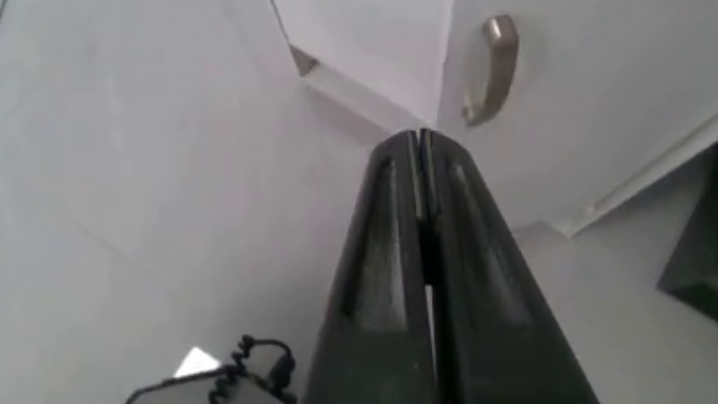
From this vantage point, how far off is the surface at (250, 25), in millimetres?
Looking through the camera, the surface at (250, 25) is about 1189 mm away.
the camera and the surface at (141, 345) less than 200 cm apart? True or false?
true
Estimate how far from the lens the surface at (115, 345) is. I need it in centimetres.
The estimated depth of the surface at (115, 345) from the camera is 109 cm.
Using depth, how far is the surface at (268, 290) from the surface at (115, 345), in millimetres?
The actual distance between the surface at (268, 290) and the surface at (115, 345) is close to 305 mm.
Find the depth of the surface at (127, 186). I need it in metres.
Relative to the camera, the surface at (127, 186) sits at a depth of 1.16 m.
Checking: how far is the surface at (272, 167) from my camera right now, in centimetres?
The surface at (272, 167) sits 111 cm from the camera.
